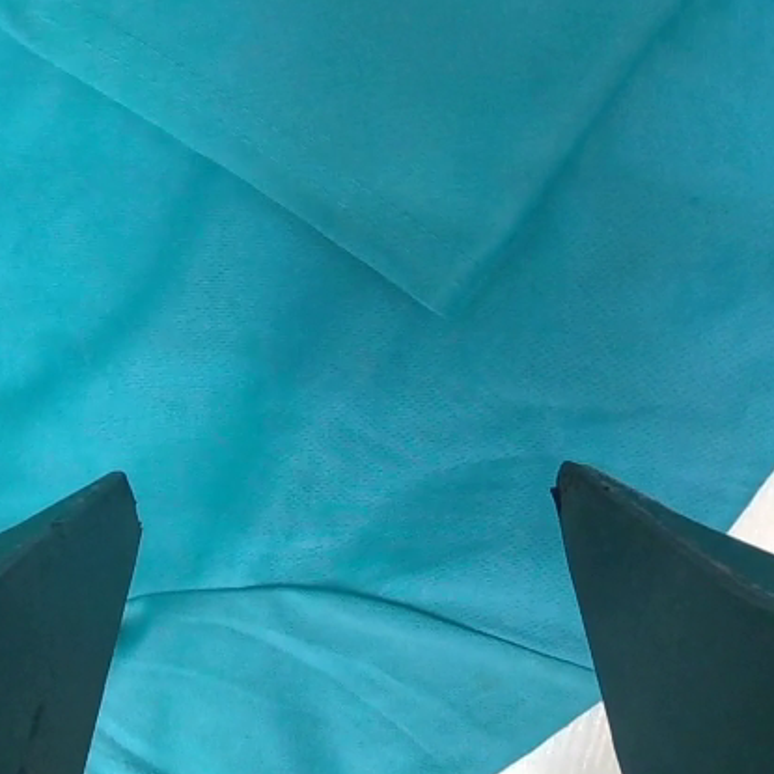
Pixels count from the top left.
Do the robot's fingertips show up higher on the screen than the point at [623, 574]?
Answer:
Yes.
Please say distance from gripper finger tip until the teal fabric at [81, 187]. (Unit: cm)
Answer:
Approximately 12.0 cm.
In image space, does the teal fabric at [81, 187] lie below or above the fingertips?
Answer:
Above.
